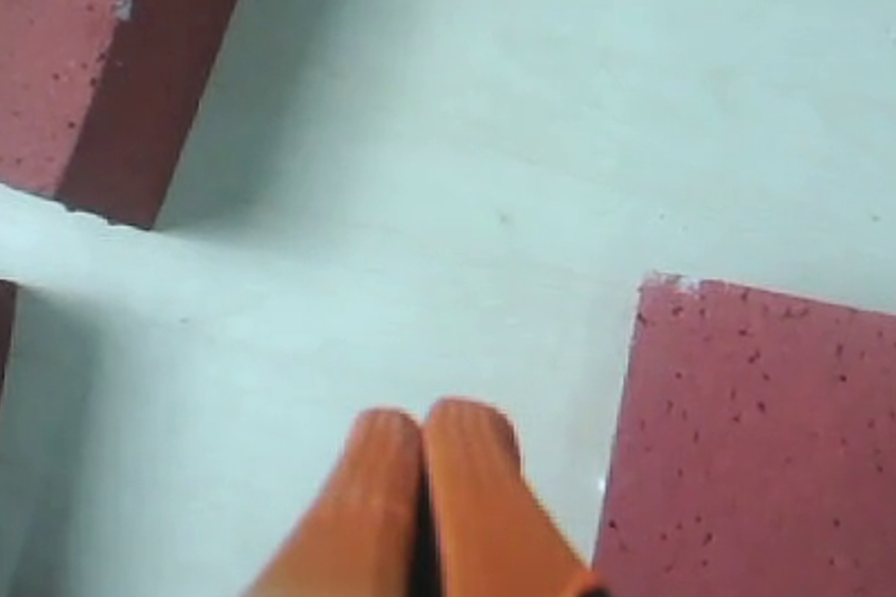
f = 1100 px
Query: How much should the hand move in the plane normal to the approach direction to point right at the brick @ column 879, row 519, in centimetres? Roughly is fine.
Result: 8 to the right / 5 down
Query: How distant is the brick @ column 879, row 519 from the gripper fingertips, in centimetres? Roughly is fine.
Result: 11
